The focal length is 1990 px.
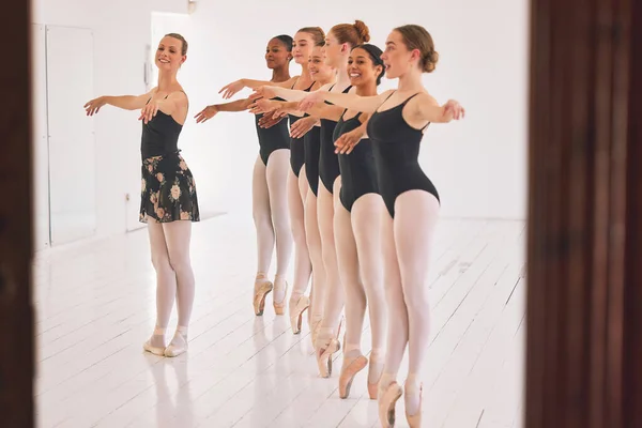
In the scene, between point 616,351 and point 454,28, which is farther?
point 454,28

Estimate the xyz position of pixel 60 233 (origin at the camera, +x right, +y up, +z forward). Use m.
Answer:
(-2.28, -0.17, 17.41)

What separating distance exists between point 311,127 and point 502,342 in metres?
1.67

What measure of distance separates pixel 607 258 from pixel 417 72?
4.87 m

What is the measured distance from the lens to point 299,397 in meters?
8.90

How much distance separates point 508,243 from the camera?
18.3 m

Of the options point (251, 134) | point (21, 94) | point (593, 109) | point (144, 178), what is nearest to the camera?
point (21, 94)

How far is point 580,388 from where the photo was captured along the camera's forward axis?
267cm

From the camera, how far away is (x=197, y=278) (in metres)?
15.0

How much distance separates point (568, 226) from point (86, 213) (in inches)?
620

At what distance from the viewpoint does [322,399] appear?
8.84m

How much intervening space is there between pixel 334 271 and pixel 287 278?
661cm

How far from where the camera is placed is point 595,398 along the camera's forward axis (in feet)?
8.75

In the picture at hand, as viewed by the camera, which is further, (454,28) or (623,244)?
(454,28)

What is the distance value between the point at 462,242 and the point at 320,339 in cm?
911

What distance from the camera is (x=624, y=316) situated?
268 cm

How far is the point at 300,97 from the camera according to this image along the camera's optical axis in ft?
32.0

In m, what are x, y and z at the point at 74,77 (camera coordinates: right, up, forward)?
(-2.18, 1.21, 17.59)

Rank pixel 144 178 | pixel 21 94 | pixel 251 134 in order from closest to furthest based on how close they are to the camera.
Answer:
pixel 21 94 < pixel 144 178 < pixel 251 134

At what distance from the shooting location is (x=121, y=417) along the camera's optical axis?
324 inches

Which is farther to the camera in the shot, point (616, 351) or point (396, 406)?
point (396, 406)

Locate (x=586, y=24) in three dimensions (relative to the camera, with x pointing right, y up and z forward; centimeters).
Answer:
(35, 25, 260)

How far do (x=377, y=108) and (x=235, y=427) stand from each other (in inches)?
55.4
